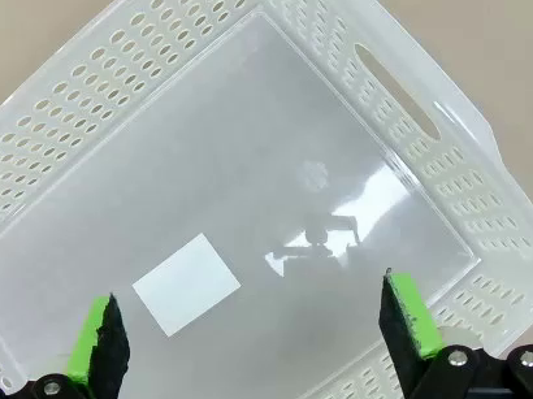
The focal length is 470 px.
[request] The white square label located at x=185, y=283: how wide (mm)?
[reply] 35
